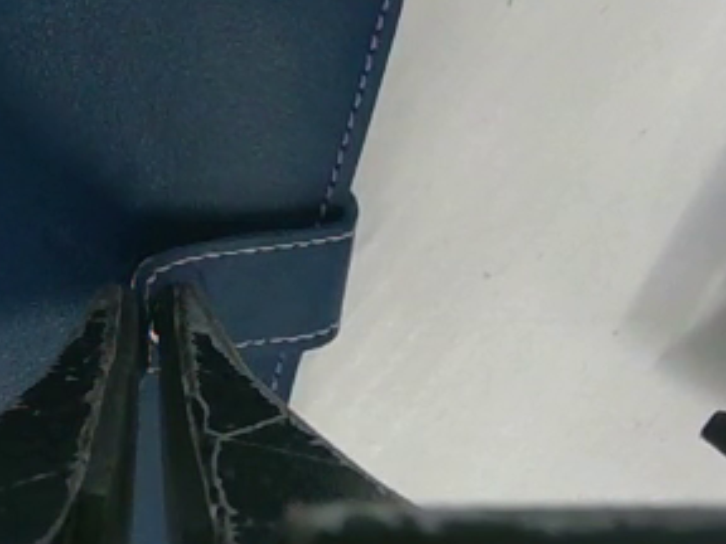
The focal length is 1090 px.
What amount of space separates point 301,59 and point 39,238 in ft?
0.147

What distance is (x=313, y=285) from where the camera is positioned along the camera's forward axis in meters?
0.168

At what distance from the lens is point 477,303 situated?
0.665 ft

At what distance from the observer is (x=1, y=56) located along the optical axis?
0.445 feet

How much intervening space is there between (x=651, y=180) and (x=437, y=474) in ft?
0.221

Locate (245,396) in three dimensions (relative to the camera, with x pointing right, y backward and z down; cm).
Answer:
(-1.1, -10.2, 1.1)

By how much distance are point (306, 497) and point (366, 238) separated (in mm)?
109

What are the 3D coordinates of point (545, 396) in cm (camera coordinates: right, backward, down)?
(3.3, -21.9, 2.3)

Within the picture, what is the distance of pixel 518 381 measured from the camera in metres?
0.215

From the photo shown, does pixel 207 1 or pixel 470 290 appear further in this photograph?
pixel 470 290

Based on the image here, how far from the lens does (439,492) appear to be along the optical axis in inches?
8.65

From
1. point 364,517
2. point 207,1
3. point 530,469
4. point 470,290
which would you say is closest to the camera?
point 364,517

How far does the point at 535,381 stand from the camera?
8.51 inches

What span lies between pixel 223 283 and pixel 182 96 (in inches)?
1.10

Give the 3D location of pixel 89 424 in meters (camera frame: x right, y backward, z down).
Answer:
(-0.024, -0.093, 0.013)

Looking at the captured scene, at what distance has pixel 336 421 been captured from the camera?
202mm

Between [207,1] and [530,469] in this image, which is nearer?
[207,1]

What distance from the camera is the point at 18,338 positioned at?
15.4 cm

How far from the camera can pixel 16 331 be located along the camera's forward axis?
154 mm

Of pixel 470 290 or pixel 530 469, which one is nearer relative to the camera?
pixel 470 290

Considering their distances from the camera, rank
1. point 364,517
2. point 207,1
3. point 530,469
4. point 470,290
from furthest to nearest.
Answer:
point 530,469, point 470,290, point 207,1, point 364,517
